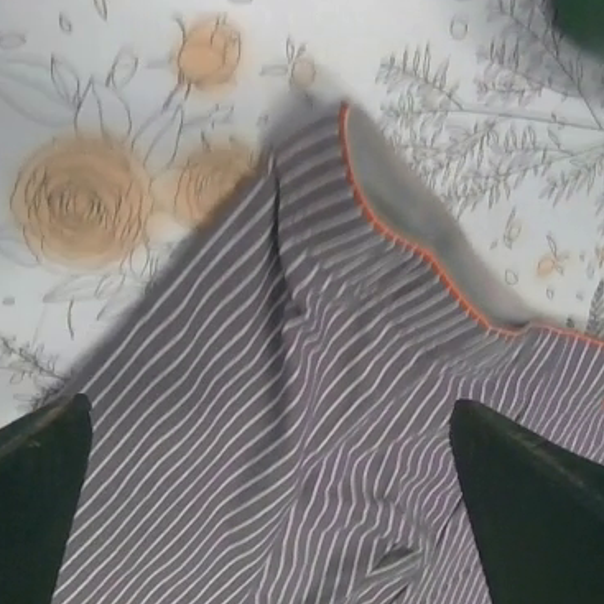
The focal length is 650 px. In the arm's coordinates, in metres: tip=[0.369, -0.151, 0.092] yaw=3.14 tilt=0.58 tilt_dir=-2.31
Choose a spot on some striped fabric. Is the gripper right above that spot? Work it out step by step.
Striped fabric: pixel (272, 562)
Where the gripper would land: (179, 294)
Offset right in the image: about 0.034 m
Offset up in the image: about -0.136 m
Image right, in the arm's axes = (cos(yaw), sin(yaw)) = (cos(3.14), sin(3.14)) = (-1.000, 0.002)
Image up, in the arm's axes = (-sin(yaw), cos(yaw)) = (-0.002, -1.000)
Move = offset right * image right + offset up * image up = 0.034 * (-1.000, 0.002) + (-0.136) * (-0.002, -1.000) = (-0.034, 0.136) m
Target = tip + move = (0.369, -0.151) + (-0.034, 0.136) = (0.335, -0.015) m
Distance to move = sqrt((-0.034)^2 + 0.136^2) = 0.140 m
Lined up (within 0.02 m)? 0.140 >= 0.02, so no
